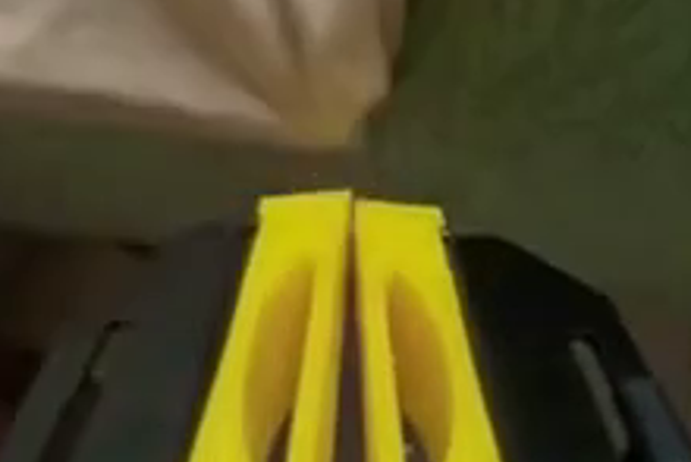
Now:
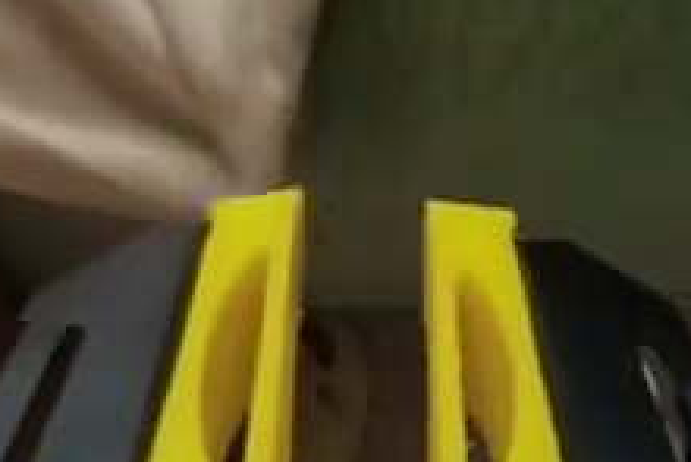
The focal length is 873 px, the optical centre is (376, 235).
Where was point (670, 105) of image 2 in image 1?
[664, 141]
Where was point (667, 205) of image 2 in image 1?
[631, 232]
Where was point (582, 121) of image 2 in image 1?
[572, 141]
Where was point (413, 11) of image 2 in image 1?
out of view
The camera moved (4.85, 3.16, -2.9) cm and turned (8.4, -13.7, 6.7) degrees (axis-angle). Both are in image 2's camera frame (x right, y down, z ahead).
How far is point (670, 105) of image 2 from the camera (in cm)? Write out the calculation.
Match in image 1: (664, 141)
Lens distortion: too large to triangulate
Estimated depth ≈ 24.2 cm
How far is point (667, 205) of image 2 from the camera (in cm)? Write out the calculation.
Match in image 1: (631, 232)
Lens distortion: too large to triangulate
Estimated depth ≈ 26.0 cm
